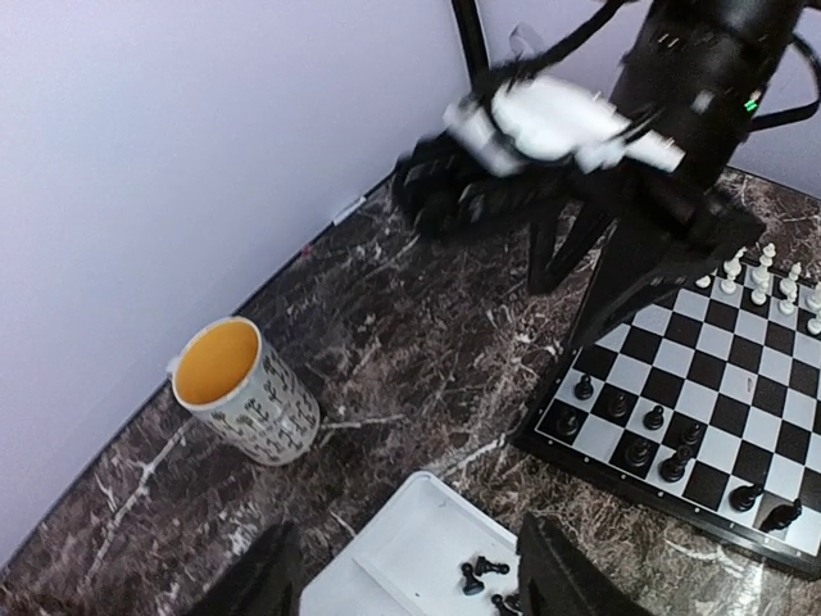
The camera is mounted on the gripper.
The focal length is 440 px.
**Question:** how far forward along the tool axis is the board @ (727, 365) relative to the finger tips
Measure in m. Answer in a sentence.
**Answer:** The approach-axis offset between the TCP and the board @ (727, 365) is 0.193 metres.

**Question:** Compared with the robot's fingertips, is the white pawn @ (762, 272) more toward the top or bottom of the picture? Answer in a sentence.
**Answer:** The white pawn @ (762, 272) is closer to the top edge than the robot's fingertips.

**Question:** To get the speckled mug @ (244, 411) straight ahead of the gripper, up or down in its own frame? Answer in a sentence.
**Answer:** For pointing at the speckled mug @ (244, 411), the required vertical shift in the end effector's frame is down.

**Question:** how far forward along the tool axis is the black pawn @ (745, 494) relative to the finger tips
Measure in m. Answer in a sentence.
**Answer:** The approach-axis offset between the TCP and the black pawn @ (745, 494) is 0.090 metres.

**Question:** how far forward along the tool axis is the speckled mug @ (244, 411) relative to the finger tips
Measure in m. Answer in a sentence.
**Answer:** The approach-axis offset between the TCP and the speckled mug @ (244, 411) is 0.191 metres.

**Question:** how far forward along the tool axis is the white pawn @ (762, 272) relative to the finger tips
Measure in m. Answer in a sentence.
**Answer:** The approach-axis offset between the TCP and the white pawn @ (762, 272) is 0.254 metres.

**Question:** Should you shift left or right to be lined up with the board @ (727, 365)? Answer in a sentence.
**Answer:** In the photo, the board @ (727, 365) is found to the right of the gripper.

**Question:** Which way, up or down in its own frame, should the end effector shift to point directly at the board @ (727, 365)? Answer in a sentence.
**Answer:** To aim directly at the board @ (727, 365), the end effector must shift, in its own frame, down.

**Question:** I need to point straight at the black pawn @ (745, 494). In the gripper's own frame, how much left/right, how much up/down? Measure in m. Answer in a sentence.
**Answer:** The in-plane displacement from the gripper axis to the black pawn @ (745, 494) amounts to 0.238 metres right and 0.121 metres down.

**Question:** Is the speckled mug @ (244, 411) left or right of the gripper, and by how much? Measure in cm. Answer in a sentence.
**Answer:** The sideways correction needed to align the end effector with the speckled mug @ (244, 411) is 12.1 centimetres left.

